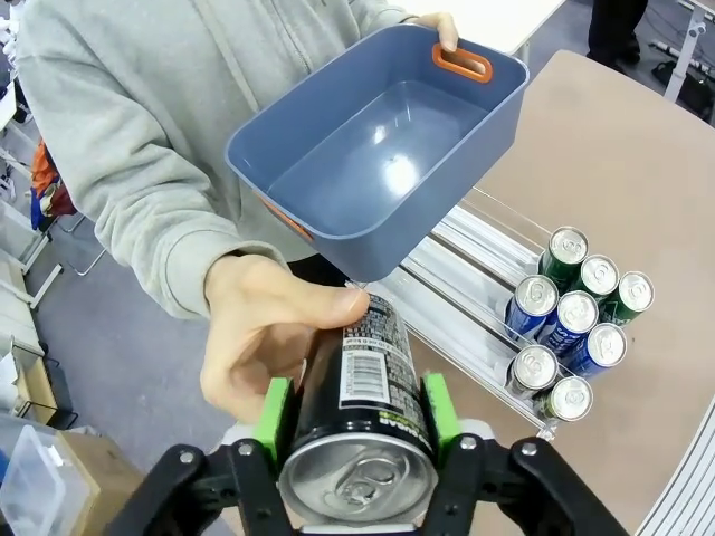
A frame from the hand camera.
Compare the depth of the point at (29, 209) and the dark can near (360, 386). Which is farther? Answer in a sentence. Of the point at (29, 209) and the dark can near (360, 386), the one farther from the camera is the point at (29, 209).
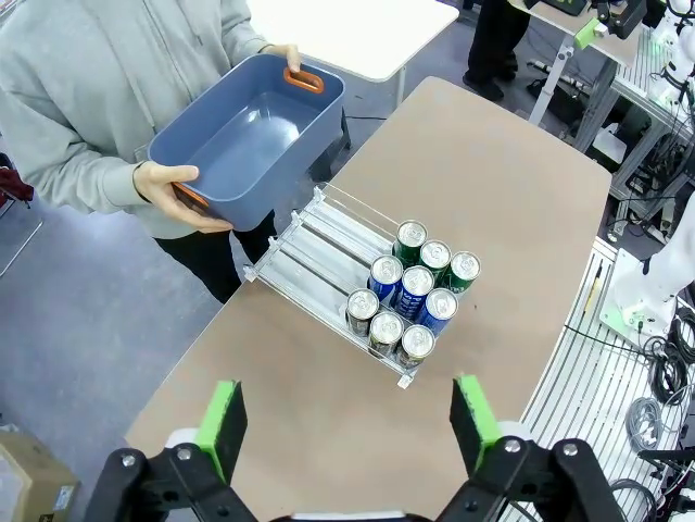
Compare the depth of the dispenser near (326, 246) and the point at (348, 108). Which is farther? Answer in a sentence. Of the dispenser near (326, 246) and the point at (348, 108), the one farther from the camera is the point at (348, 108).
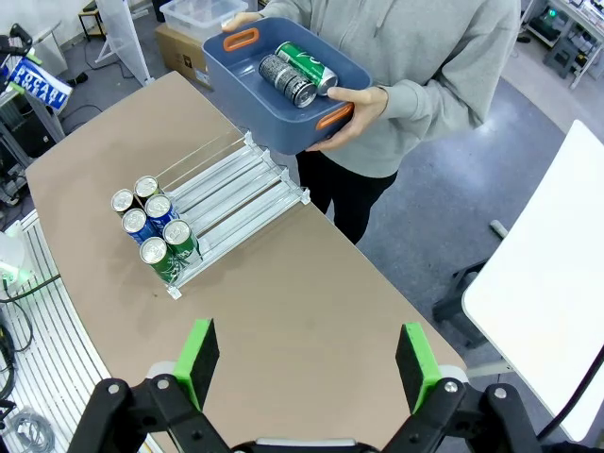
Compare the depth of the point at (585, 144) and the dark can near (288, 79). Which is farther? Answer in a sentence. Of the point at (585, 144) and the dark can near (288, 79), the one farther from the camera is the point at (585, 144).
